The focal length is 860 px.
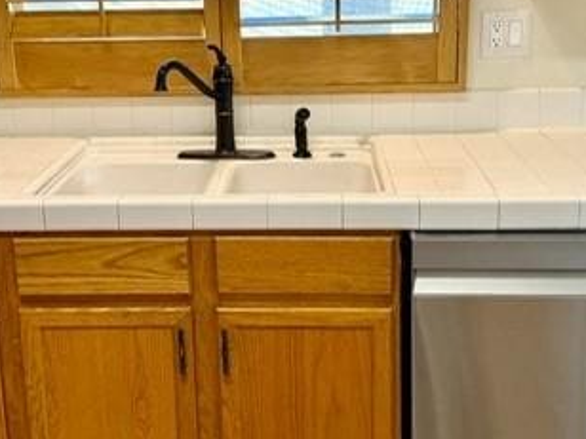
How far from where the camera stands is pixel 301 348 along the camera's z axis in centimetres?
178

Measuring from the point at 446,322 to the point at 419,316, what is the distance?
53 millimetres

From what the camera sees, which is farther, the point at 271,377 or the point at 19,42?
the point at 19,42

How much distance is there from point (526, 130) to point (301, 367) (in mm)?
891

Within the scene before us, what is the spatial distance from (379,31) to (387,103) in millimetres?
187

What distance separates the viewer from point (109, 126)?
2.24 metres

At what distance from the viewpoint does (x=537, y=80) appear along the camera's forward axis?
2.20 metres

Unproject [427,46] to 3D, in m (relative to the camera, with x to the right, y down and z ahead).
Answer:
(0.34, -0.44, 2.16)

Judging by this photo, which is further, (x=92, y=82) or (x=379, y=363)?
(x=92, y=82)

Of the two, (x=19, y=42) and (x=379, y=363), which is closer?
(x=379, y=363)

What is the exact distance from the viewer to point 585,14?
2.15m

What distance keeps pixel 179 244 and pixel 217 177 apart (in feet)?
1.02

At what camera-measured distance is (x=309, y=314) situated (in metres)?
1.75

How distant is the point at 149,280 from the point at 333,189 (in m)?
0.55

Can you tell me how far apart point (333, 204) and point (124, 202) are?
41 centimetres

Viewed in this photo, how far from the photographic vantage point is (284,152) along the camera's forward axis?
2.13 metres

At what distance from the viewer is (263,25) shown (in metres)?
2.15

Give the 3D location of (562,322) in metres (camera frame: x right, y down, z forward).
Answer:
(0.52, 0.20, 1.70)

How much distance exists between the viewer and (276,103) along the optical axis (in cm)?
221

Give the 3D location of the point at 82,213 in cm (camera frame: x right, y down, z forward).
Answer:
(-41, -1, 168)

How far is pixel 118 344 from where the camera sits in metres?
1.78
